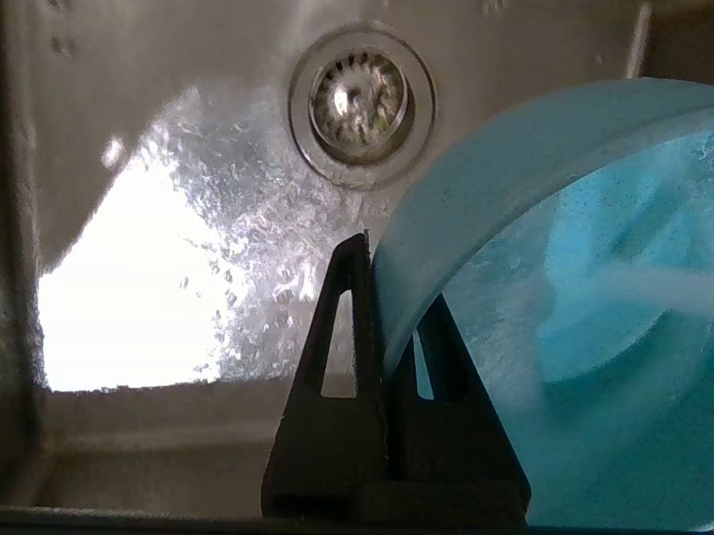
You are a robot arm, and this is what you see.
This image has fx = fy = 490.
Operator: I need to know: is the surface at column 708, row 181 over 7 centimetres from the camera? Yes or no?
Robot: yes
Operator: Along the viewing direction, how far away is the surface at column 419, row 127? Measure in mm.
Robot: around 389 millimetres
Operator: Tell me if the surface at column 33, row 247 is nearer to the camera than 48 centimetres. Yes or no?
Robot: yes
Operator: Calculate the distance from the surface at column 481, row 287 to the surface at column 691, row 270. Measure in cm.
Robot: around 6.0 centimetres
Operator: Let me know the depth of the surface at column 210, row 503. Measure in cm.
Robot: around 32.8 centimetres
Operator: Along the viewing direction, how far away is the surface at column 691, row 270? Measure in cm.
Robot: around 14.7 centimetres
